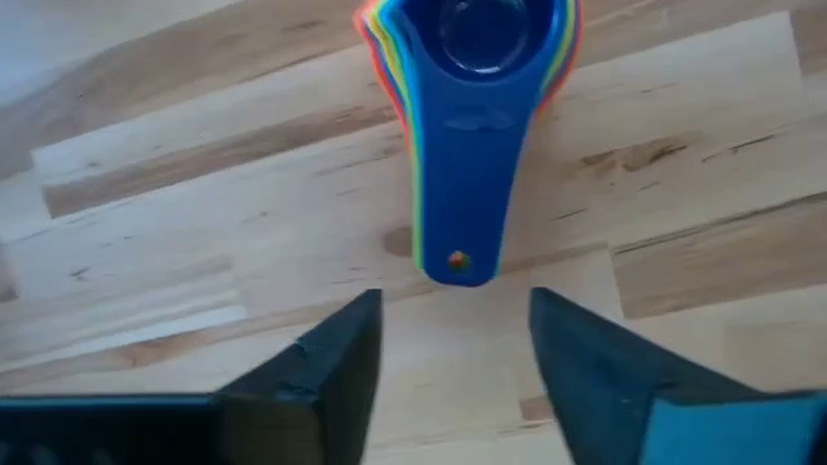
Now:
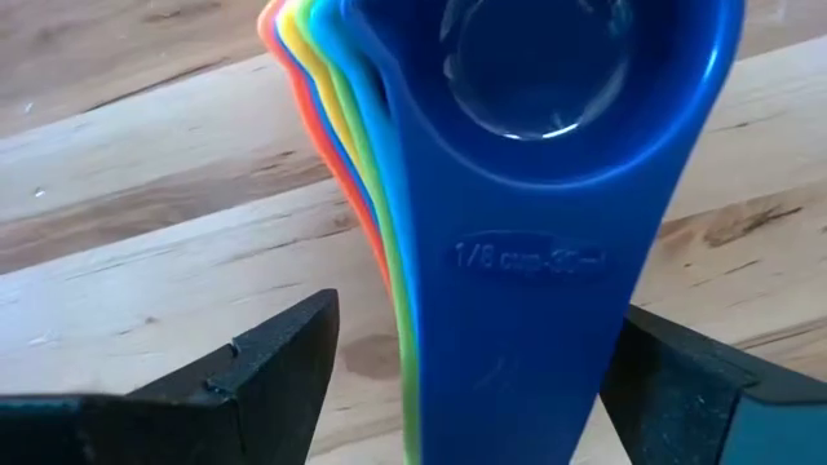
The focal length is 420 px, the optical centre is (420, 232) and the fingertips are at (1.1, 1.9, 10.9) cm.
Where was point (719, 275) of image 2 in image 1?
[633, 192]
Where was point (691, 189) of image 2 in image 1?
[612, 130]
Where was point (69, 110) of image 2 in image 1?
[228, 83]
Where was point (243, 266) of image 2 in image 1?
[324, 179]
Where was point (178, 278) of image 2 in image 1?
[283, 186]
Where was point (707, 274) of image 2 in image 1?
[625, 191]
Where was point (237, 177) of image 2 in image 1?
[325, 122]
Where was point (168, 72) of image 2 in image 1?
[291, 60]
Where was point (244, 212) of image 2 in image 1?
[328, 144]
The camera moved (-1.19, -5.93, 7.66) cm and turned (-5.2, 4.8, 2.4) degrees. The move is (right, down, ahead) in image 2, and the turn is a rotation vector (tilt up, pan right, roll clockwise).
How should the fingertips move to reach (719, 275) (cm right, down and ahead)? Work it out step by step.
Match in image 1: (633, 192)
Lens distortion: small
With the camera's turn undone = (633, 192) rotated by (5.2, -4.8, -2.4) degrees = (590, 147)
Shift in x = 590 - 719 = -129 px
Pixels from centre = 590 - 420 = 170 px
Depth = (focal length × move right - pixels from centre × move ahead) / shift = (420 × (-1.19) - 170 × 7.66) / (-129) = (-499.8 - 1302.2) / (-129) = -1802 / (-129) = 14.0 cm
Right of the camera = (x - centre x) × depth / focal length = (719 - 420) × 14.0 / 420 = 10.0 cm
Down from the camera = (y - centre y) × depth / focal length = (275 - 232) × 14.0 / 420 = 1.4 cm
Offset = (right, down, depth) - fingertips = (10.0, 1.4, 14.0) - (1.1, 1.9, 10.9) = (8.9, -0.5, 3.1) cm
Would closing now pinch that exact spot? no
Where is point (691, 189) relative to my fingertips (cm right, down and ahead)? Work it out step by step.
Match in image 1: (612, 130)
Lens distortion: small
With the camera's turn undone = (612, 130) rotated by (5.2, -4.8, -2.4) degrees = (570, 86)
Shift in x = 570 - 691 = -121 px
Pixels from centre = 570 - 420 = 150 px
Depth = (focal length × move right - pixels from centre × move ahead) / shift = (420 × (-1.19) - 150 × 7.66) / (-121) = (-499.8 - 1149) / (-121) = -1648.8 / (-121) = 13.6 cm
Right of the camera = (x - centre x) × depth / focal length = (691 - 420) × 13.6 / 420 = 8.8 cm
Down from the camera = (y - centre y) × depth / focal length = (189 - 232) × 13.6 / 420 = -1.4 cm
Offset = (right, down, depth) - fingertips = (8.8, -1.4, 13.6) - (1.1, 1.9, 10.9) = (7.7, -3.3, 2.7) cm
Would closing now pinch that exact spot? no
